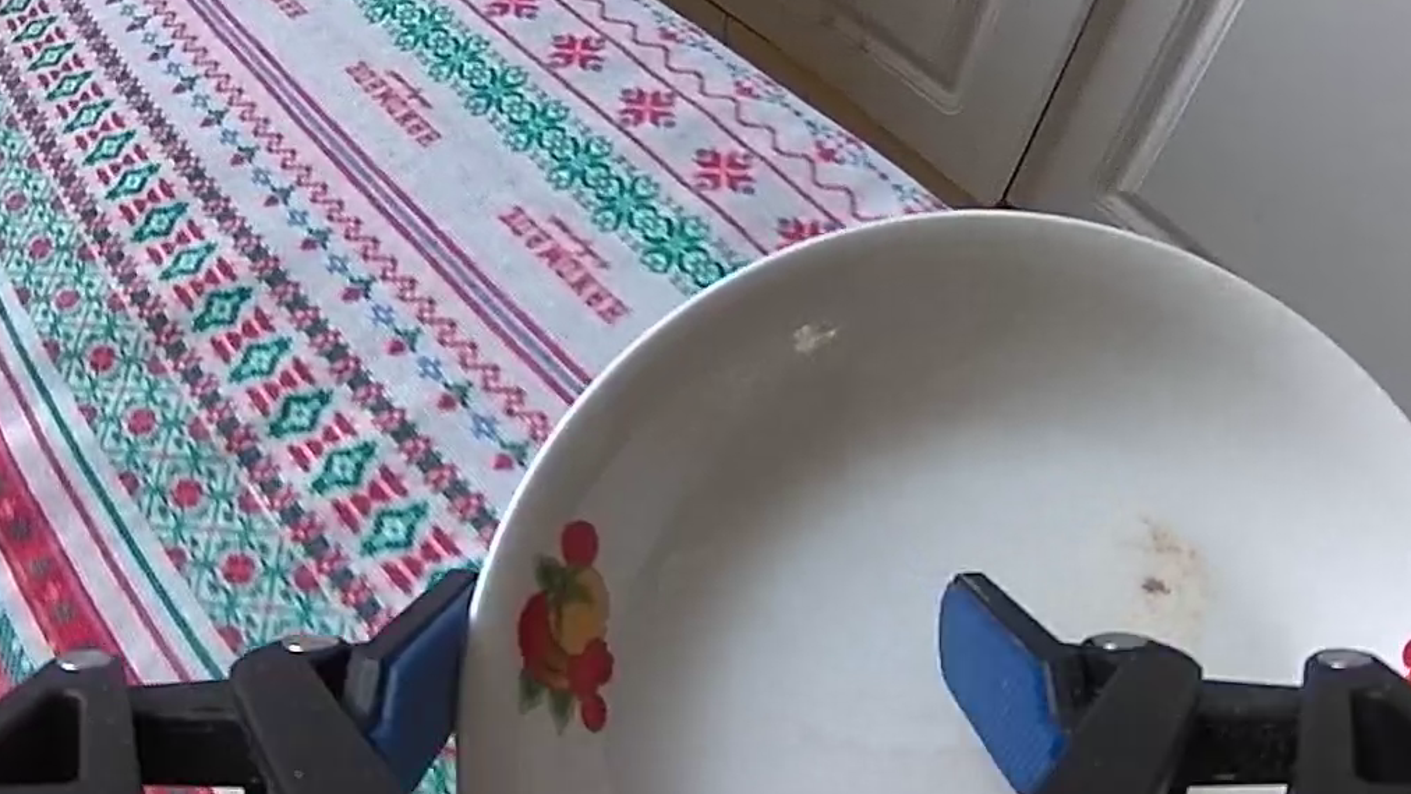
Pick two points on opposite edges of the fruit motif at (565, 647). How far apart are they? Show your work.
Real size ~ 2.8 cm
Edges: (562, 529), (567, 725)
Size in pixels = sqrt((567 - 562)**2 + (725 - 529)**2) = 196 px
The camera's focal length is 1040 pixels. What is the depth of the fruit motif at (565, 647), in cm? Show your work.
Depth = focal length * real size / size in pixels = 1040 * 2.8 / 196 = 14.9 cm
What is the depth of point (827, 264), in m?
0.166
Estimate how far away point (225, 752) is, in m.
0.085
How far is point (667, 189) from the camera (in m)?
0.252
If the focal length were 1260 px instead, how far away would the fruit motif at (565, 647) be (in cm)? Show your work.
Depth = focal length * real size / size in pixels = 1260 * 2.8 / 196 = 18.0 cm
